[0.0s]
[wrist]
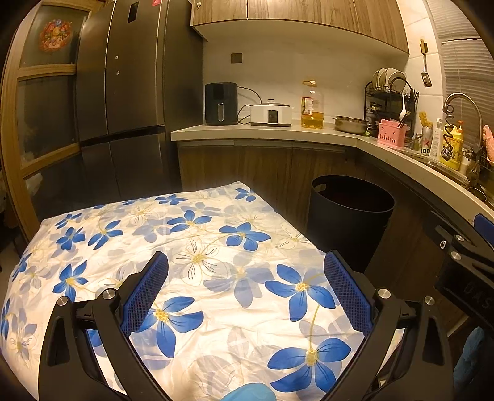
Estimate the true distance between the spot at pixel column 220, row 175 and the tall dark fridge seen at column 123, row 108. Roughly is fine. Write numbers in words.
six hundred sixty-nine millimetres

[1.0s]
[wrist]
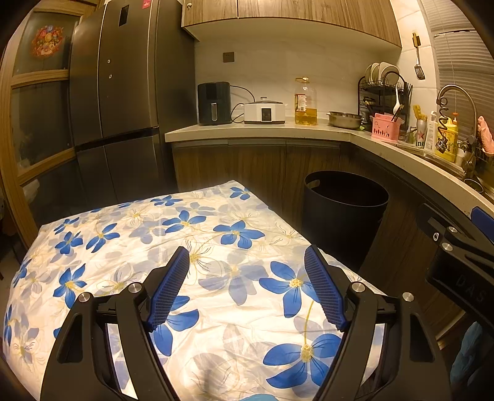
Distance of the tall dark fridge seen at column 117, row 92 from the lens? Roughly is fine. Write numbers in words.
seven hundred one millimetres

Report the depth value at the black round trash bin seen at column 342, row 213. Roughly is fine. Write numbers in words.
three hundred forty-six millimetres

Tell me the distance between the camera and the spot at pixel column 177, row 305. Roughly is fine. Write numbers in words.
two hundred twenty-eight millimetres

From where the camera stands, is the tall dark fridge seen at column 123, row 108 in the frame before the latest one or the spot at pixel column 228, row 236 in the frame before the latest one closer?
the spot at pixel column 228, row 236 in the frame before the latest one

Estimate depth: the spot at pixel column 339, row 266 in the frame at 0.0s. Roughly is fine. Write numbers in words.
ninety millimetres

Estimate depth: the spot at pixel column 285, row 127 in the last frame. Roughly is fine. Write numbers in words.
eight hundred ninety-two millimetres

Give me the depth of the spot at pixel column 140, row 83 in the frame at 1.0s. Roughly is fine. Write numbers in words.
six hundred eighty-eight millimetres

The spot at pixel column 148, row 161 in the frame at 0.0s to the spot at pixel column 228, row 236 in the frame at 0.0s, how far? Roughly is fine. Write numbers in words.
seven hundred forty-eight millimetres

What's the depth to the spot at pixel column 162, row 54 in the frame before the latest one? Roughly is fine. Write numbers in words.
six hundred sixty-seven millimetres

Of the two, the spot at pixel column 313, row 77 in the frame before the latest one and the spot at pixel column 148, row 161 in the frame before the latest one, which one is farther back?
the spot at pixel column 313, row 77 in the frame before the latest one

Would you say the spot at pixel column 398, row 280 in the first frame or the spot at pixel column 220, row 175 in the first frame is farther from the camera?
the spot at pixel column 220, row 175 in the first frame

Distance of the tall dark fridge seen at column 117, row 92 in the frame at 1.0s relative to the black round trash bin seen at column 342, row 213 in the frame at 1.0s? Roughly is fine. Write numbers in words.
one thousand ninety-eight millimetres

